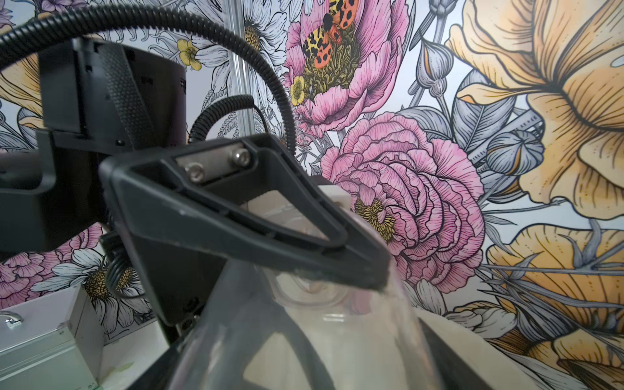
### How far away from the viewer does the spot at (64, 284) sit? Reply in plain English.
Maybe 51.3 cm.

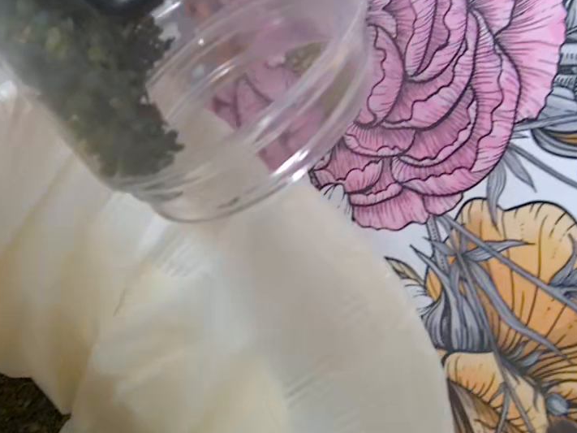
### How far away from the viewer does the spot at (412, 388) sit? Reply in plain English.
Maybe 28.5 cm.

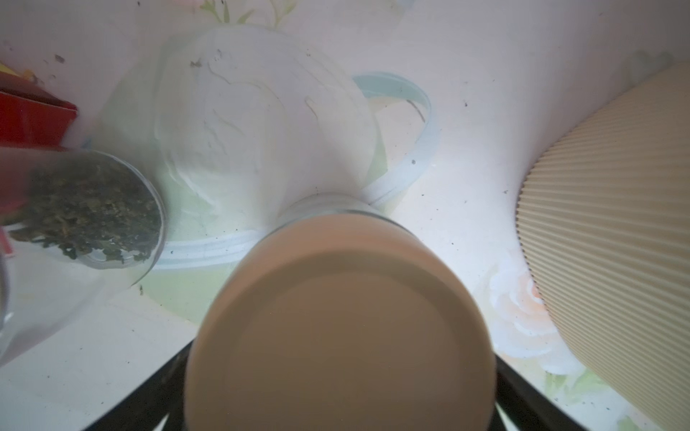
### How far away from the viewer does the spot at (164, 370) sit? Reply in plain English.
Maybe 7.2 cm.

